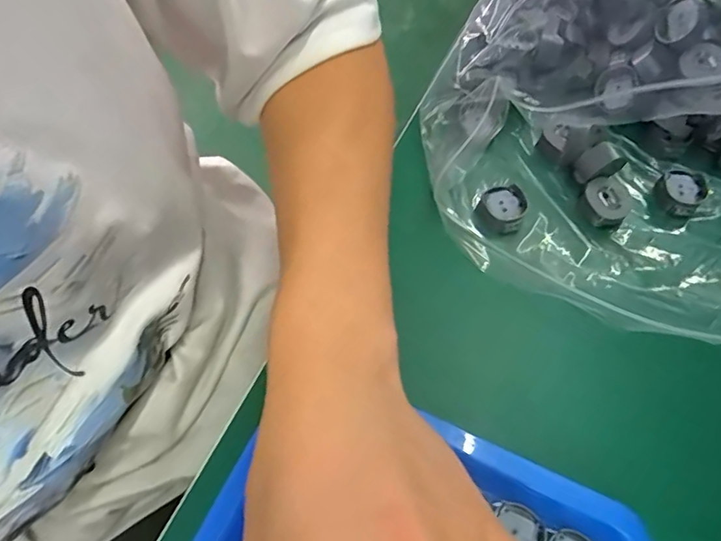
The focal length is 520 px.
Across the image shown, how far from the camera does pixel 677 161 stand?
0.998 ft

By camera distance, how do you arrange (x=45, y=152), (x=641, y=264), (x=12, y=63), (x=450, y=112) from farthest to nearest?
(x=450, y=112) → (x=641, y=264) → (x=45, y=152) → (x=12, y=63)

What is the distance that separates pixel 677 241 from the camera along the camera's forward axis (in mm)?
292

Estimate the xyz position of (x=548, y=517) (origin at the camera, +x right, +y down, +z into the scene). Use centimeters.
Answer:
(8.3, 10.9, 22.6)

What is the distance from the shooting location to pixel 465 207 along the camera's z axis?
30.6cm

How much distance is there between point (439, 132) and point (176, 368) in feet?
0.728

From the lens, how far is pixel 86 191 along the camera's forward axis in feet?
0.750

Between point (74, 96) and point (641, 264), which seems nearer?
point (74, 96)

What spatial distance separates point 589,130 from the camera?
296 mm

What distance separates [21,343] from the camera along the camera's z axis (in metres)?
0.250

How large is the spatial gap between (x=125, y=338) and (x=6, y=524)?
0.099 metres

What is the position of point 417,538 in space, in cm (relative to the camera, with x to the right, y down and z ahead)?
(1.8, 8.2, 16.0)

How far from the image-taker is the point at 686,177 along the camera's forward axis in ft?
0.971

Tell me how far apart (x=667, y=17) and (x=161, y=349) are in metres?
0.361

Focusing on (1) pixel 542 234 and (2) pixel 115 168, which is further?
(1) pixel 542 234

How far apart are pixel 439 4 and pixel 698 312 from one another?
4.976 feet

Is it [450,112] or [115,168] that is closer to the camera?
[115,168]

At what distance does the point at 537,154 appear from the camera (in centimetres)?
32.2

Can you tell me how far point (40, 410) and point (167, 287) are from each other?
84mm

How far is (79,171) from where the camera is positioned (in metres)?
0.224

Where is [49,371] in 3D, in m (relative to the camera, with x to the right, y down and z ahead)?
(-0.152, 0.050, 0.273)

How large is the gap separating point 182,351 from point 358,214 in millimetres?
172

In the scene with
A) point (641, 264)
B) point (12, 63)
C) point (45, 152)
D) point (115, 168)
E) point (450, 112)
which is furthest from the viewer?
point (450, 112)
